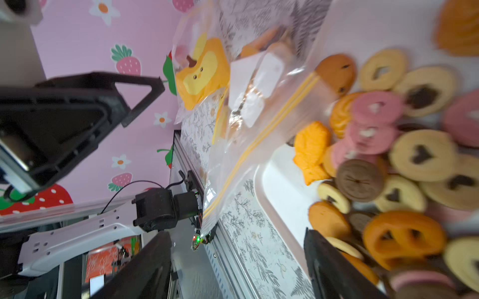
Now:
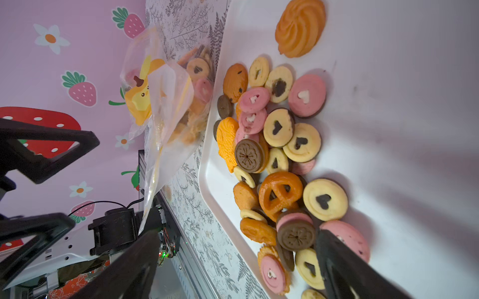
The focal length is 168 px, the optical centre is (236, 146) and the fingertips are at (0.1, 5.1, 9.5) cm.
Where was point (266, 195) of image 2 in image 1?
[380, 235]
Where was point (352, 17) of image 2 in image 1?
out of view
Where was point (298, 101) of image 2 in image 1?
[466, 123]
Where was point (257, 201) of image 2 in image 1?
[353, 233]
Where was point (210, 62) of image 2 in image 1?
[291, 48]
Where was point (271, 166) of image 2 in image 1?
[385, 197]
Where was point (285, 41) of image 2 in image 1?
[464, 32]
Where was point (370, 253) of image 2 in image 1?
out of view
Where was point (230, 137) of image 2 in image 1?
[318, 146]
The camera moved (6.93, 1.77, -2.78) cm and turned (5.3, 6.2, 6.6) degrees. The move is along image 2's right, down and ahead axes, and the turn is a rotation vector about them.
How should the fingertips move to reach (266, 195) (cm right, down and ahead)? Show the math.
In image 1: (380, 235)
Lens distortion: small
With the camera's turn undone = (380, 235) rotated by (-5.3, -6.2, -6.6) degrees = (366, 231)
Disparity in x = 366 - 266 = 100 px
Pixels from centre = 366 - 236 = 130 px
Depth = (focal length * move right - pixels from centre * move ahead) / disparity = (168 * 6.93 - 130 * (-2.78)) / 100 = (1164.24 - (-361.4)) / 100 = 1525.64 / 100 = 15.3 cm
Right of the camera: about 2.8 cm
Down from the camera: about 4.1 cm
From the fingertips = (right, down, depth) - fingertips = (2.8, 4.1, 15.3) - (0.1, 5.1, 9.5) = (2.7, -1.0, 5.8) cm
Between the fingers? no
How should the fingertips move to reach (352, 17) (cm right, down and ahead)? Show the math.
In image 1: out of view, so can't triangulate
Depth by eye: about 11.5 cm
Right of the camera: about 8.0 cm
Down from the camera: about -8.3 cm
From the fingertips = (right, down, depth) - fingertips = (8.0, -8.3, 11.5) - (0.1, 5.1, 9.5) = (7.9, -13.4, 2.0) cm
Between the fingers? no
